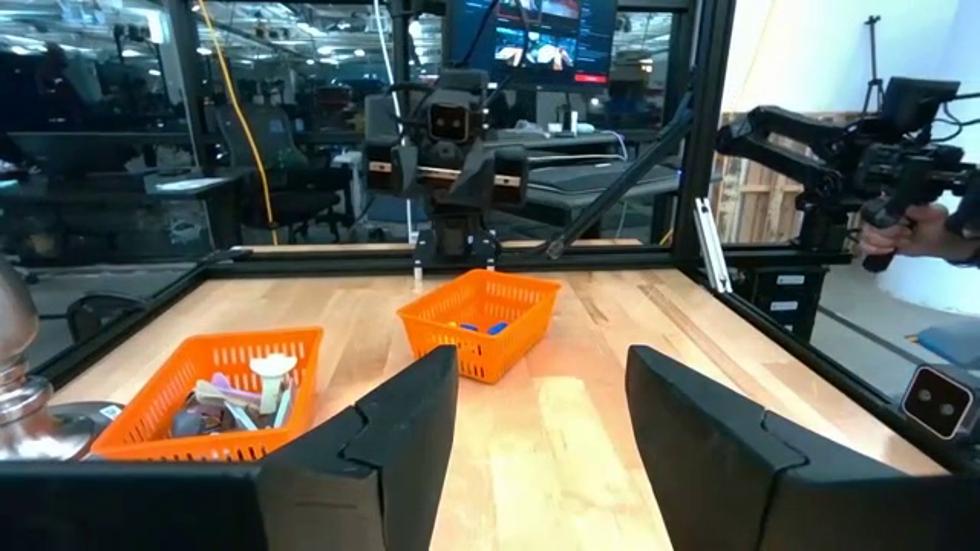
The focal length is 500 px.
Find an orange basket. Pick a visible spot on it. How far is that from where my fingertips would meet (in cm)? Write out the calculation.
Where the fingertips would meet: pixel (540, 367), depth ≈ 11.0 cm
Orange basket: pixel (484, 299), depth ≈ 60.0 cm
Forward = object depth − fingertip depth = 60.0 − 11.0 = 49.0 cm
Right of the fingertips ≈ -2.2 cm
Down from the fingertips ≈ 0.3 cm
Distance = √(forward² + right² + down²) = √(49.0² + (-2.2)² + 0.3²) = 49.1 cm
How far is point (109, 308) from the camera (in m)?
0.57
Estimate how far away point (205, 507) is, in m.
0.04
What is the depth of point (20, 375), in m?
0.30
